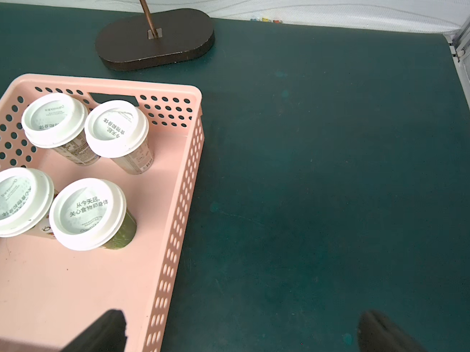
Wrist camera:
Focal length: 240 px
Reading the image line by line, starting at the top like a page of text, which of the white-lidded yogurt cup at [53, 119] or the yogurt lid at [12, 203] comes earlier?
the white-lidded yogurt cup

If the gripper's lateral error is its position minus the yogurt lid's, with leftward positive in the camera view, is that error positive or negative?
negative

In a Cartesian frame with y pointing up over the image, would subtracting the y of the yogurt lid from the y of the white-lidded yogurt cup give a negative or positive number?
positive

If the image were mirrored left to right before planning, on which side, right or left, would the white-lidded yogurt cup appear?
right

